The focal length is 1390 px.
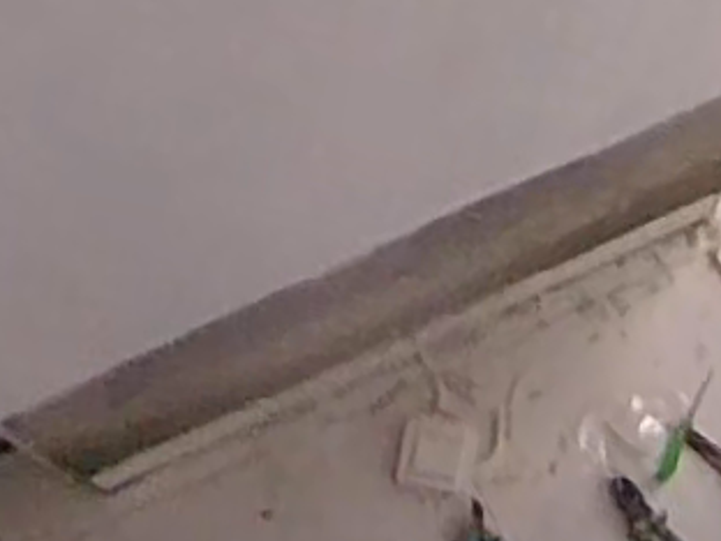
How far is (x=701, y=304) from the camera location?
1.824 meters

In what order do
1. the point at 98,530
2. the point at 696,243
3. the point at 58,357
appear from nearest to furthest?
1. the point at 58,357
2. the point at 98,530
3. the point at 696,243

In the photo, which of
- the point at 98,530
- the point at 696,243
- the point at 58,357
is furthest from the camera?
the point at 696,243

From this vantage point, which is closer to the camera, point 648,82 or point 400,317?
point 648,82

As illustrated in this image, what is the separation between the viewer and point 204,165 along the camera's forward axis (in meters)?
1.102

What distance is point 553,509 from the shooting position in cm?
166.1

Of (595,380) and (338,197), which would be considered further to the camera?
(595,380)

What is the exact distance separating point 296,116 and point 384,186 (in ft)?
0.404

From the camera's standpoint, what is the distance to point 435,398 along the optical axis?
5.565ft

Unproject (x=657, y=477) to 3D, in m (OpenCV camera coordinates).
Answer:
(0.377, 0.262, 1.755)

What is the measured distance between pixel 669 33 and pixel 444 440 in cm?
69.3

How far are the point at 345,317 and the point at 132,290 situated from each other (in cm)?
59.9

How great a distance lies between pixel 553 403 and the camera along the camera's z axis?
5.806ft

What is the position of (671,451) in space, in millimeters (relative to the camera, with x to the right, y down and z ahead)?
(394, 230, 1753)

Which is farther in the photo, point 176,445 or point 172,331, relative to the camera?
point 176,445

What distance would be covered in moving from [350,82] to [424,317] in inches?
26.24

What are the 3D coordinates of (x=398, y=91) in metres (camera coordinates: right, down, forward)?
(0.030, -0.142, 1.104)

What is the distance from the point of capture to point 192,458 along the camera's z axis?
1676 mm

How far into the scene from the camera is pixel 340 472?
168.1cm

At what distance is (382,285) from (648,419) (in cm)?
35.8

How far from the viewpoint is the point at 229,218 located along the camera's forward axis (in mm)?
1150

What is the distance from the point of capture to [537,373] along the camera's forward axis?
1.783 metres

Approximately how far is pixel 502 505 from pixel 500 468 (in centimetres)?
4.5
